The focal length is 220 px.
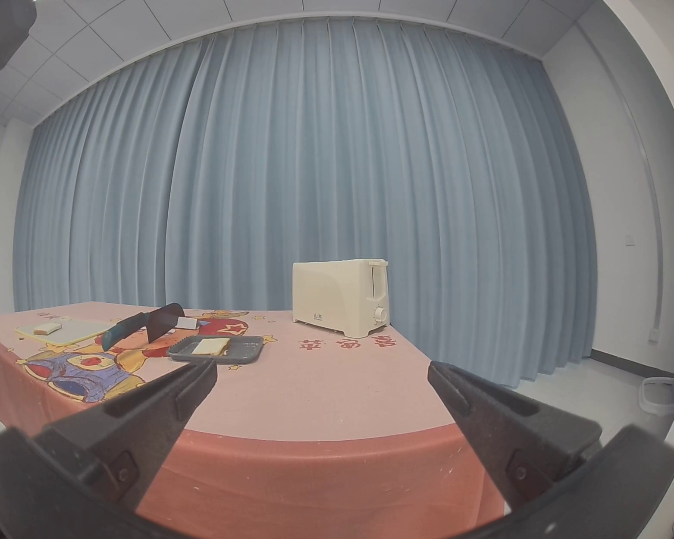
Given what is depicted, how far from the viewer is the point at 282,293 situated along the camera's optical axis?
3.920 feet

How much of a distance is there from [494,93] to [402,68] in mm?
743

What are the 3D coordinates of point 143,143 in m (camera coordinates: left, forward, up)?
(1.400, 1.147, 0.899)

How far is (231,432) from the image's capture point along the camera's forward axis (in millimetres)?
172

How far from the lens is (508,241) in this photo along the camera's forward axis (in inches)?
48.47

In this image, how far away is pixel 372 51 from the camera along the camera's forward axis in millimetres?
1197

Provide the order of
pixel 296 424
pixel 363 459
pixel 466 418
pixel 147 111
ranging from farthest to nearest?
pixel 147 111 → pixel 296 424 → pixel 363 459 → pixel 466 418

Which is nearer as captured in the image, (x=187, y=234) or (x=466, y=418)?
(x=466, y=418)

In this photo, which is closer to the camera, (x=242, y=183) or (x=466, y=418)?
(x=466, y=418)

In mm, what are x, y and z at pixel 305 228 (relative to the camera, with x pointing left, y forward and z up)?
(166, 1190, 219)

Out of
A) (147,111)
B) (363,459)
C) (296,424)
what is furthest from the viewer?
(147,111)

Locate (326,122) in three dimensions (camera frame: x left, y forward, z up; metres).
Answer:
(0.056, 1.192, 0.881)

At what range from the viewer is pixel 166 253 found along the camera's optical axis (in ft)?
3.704

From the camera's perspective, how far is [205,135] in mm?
1138

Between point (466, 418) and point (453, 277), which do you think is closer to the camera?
point (466, 418)

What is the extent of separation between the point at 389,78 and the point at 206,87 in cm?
130.0

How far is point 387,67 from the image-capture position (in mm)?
1184

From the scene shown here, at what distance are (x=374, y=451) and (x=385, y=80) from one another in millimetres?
1774

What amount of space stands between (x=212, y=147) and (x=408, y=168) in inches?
47.44

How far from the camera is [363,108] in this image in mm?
1197

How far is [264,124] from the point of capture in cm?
116.5

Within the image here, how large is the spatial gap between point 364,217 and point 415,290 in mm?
488

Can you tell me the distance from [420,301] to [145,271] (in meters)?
1.695
